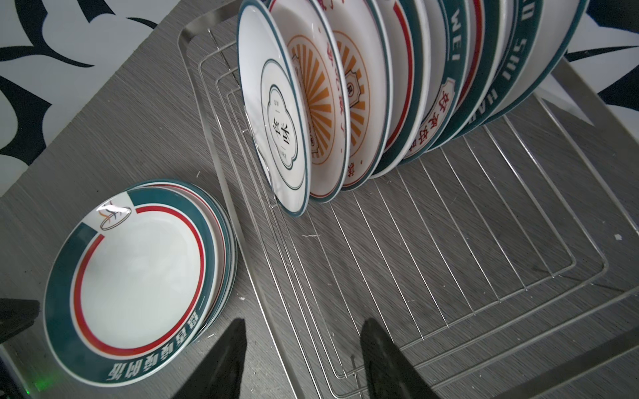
Measured from the camera, the farther of the surface at (493, 170) and the surface at (197, 331) is the surface at (493, 170).
The surface at (437, 281) lies at roughly 10.6 inches from the camera.
Measured point to point, the surface at (551, 371) and the surface at (437, 281) are 5.4 inches apart.
Of the surface at (551, 371) and the surface at (84, 127), the more remote from the camera is the surface at (84, 127).
The surface at (78, 304) sits 10.4 inches from the camera.
